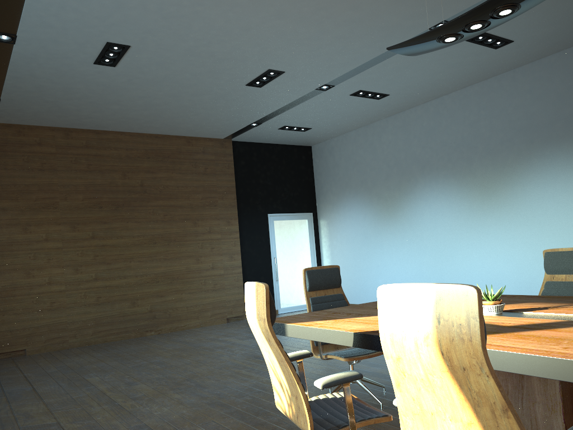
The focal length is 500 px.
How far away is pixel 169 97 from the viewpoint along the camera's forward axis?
289 inches

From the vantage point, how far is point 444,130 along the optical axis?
8.42m

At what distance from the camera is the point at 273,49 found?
5943mm

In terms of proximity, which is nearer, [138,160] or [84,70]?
[84,70]

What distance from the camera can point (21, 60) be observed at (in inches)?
223

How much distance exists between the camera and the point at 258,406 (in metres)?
4.15

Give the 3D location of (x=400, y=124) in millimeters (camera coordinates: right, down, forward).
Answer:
(2119, -2108, 9223)

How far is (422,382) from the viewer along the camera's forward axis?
1606 mm

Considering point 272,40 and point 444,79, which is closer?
point 272,40

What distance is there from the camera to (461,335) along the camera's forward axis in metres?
1.41

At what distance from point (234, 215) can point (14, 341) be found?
14.7ft

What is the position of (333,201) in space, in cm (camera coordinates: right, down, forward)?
(104, -81, 1092)

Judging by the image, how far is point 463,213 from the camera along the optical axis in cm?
818

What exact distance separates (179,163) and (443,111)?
4906mm

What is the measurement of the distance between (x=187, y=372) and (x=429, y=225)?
5.10 metres

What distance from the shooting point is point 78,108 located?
24.7 feet

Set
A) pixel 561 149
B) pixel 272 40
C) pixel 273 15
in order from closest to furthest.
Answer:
pixel 273 15
pixel 272 40
pixel 561 149

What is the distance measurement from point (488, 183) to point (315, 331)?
583 cm

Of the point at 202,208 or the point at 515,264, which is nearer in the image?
the point at 515,264

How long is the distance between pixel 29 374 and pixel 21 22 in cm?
418

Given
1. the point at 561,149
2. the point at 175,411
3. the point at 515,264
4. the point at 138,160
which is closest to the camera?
the point at 175,411

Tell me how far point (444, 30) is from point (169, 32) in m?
3.29

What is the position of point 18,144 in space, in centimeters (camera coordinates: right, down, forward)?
(-433, -151, 801)
